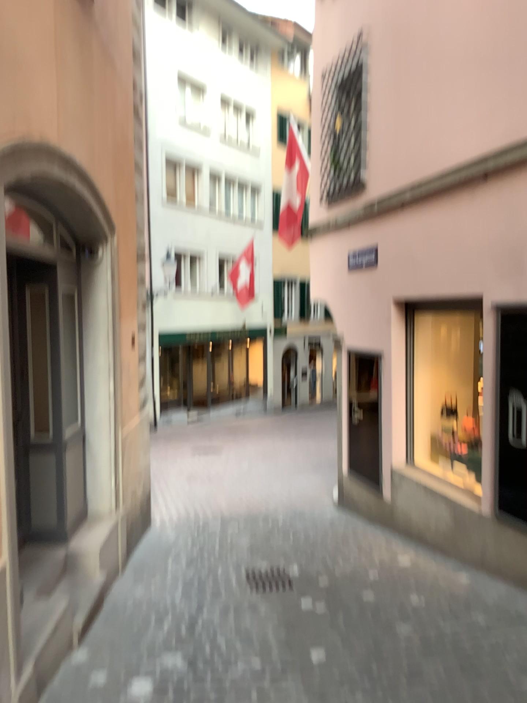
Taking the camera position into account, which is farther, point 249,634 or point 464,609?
point 464,609

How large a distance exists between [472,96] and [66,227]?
10.7 feet

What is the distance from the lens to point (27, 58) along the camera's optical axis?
2.92m

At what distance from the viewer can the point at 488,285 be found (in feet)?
14.9

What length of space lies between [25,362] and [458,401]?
11.3ft

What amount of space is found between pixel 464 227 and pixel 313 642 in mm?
3270

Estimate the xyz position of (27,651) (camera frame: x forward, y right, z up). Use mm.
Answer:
(2953, -1200, -1524)

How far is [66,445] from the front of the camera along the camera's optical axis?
14.4 feet

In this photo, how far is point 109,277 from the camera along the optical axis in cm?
490

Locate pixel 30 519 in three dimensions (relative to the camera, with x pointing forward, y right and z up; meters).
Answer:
(4.33, -1.74, -1.26)

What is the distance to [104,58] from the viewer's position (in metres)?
4.45

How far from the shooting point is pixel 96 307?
495cm

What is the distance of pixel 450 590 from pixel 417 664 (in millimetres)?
1262

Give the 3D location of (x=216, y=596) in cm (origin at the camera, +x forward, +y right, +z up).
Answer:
(453, -37, -191)

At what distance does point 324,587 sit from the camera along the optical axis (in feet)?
15.4

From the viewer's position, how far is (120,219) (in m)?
4.94

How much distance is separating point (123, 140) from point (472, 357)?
3424 millimetres

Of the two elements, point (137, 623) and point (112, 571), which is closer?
point (137, 623)

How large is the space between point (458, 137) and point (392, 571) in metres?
3.61

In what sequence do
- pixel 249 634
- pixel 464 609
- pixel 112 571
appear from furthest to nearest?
pixel 112 571
pixel 464 609
pixel 249 634

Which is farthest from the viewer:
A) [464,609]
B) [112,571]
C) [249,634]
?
[112,571]

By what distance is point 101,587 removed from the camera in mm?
4352
